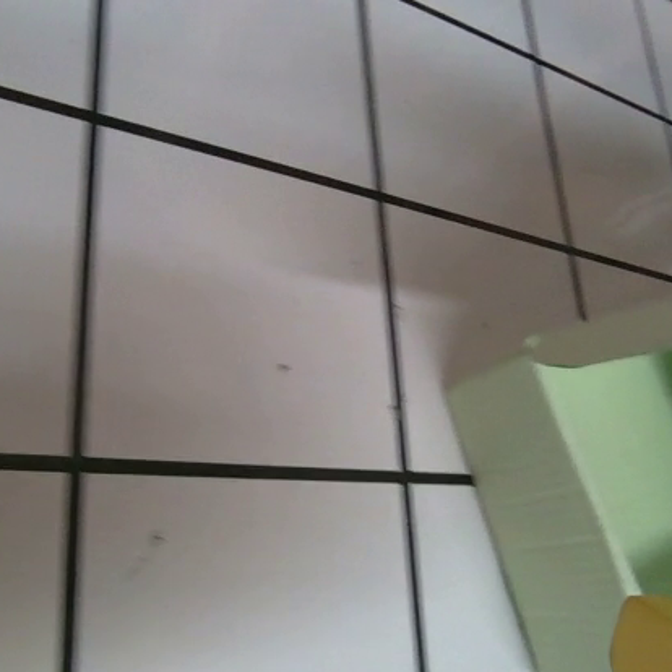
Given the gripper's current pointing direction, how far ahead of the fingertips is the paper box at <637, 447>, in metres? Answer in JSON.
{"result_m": 0.155}
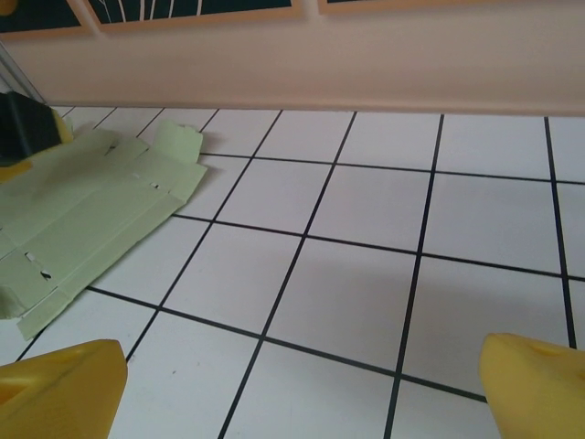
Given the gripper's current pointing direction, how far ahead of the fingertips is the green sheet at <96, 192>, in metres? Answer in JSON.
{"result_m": 0.344}
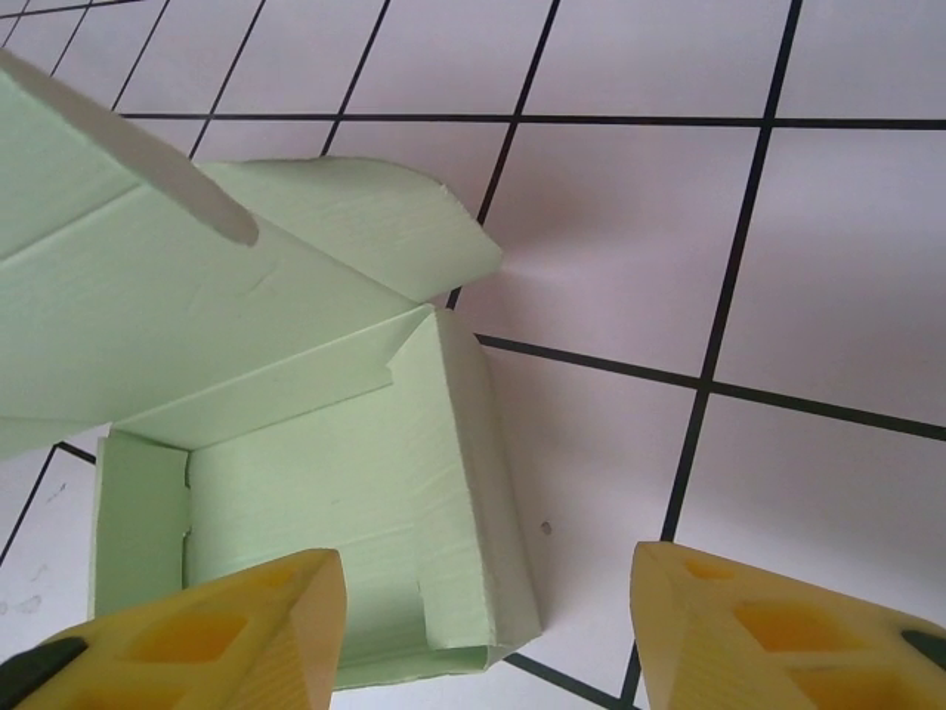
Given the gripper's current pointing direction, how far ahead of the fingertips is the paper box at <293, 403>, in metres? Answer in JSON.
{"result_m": 0.130}
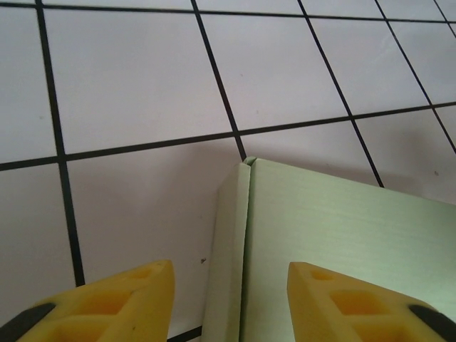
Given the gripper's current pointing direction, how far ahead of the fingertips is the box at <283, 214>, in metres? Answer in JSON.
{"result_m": 0.034}
